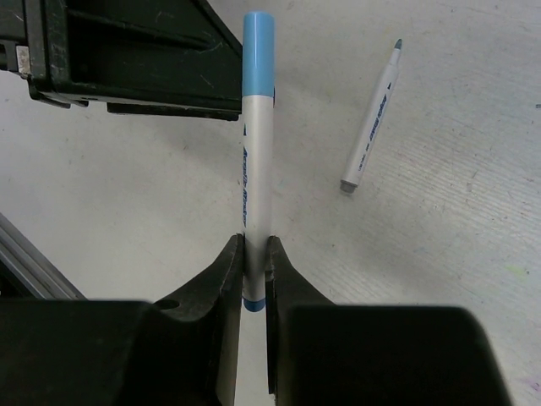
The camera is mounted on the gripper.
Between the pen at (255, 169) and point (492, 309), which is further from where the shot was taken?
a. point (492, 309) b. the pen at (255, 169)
a. point (492, 309)
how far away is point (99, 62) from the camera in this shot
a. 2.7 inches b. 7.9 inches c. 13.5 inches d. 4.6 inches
d. 4.6 inches
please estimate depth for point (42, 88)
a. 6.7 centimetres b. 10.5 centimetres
b. 10.5 centimetres
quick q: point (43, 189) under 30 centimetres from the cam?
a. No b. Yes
a. No
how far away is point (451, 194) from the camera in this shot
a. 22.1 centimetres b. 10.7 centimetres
a. 22.1 centimetres
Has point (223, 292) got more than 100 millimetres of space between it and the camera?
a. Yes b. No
b. No
